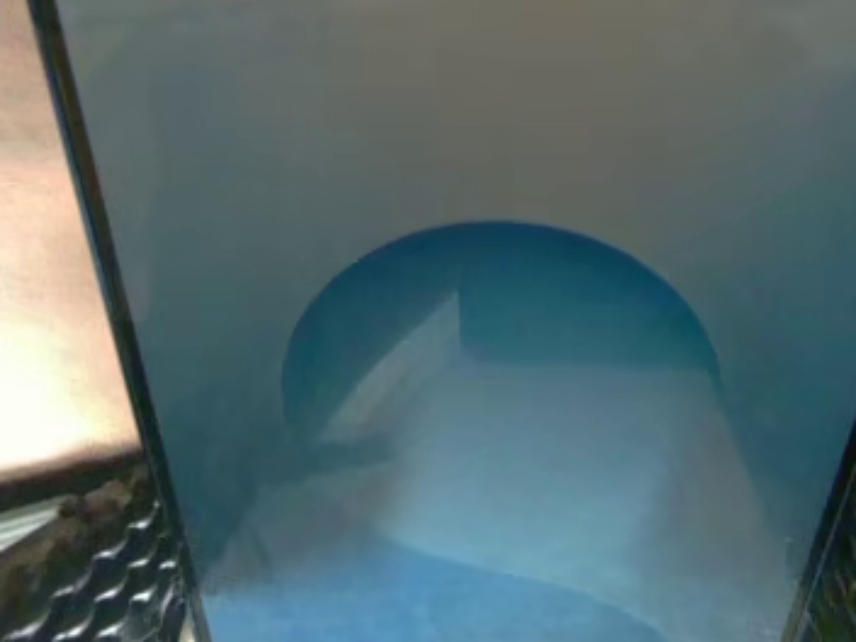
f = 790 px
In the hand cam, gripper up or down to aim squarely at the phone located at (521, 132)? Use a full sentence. Judging by the wrist camera, the tool tip reaches alignment with the phone located at (521, 132) by moving up.
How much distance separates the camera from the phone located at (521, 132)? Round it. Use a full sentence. Relative to the camera, the phone located at (521, 132) sits at a depth of 6 cm.
